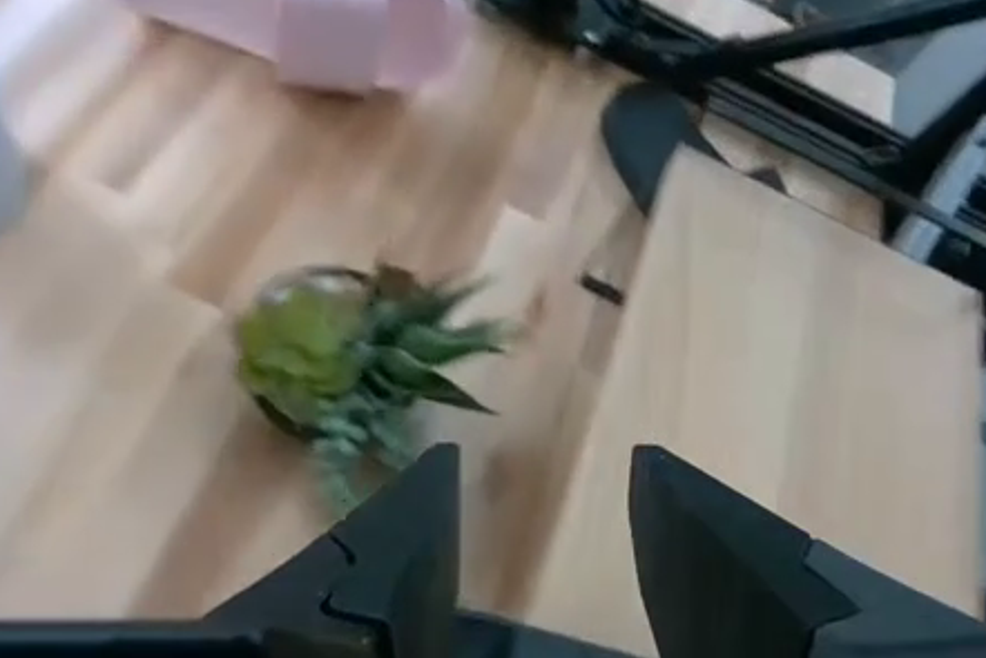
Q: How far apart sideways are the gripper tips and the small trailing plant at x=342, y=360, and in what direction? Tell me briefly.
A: Roughly 8.9 centimetres to the left.
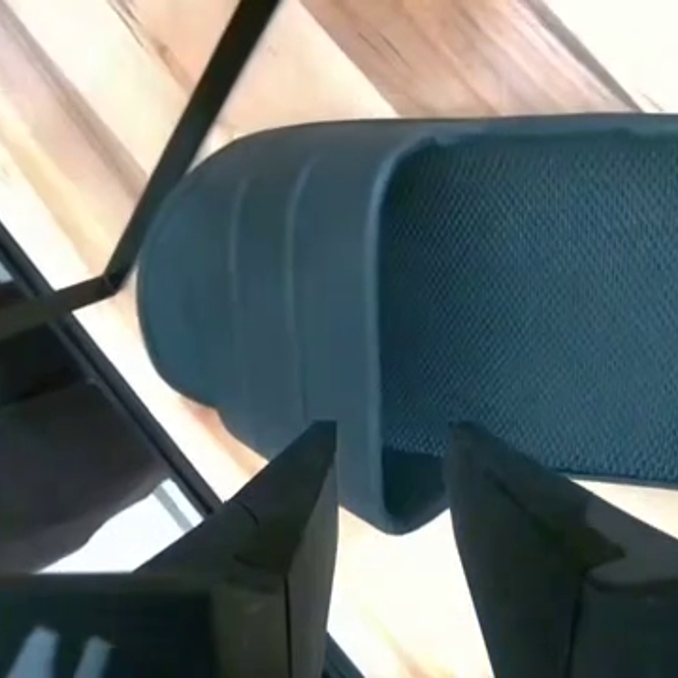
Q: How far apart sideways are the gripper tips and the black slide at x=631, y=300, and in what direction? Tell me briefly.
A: Roughly 5.6 centimetres to the right.
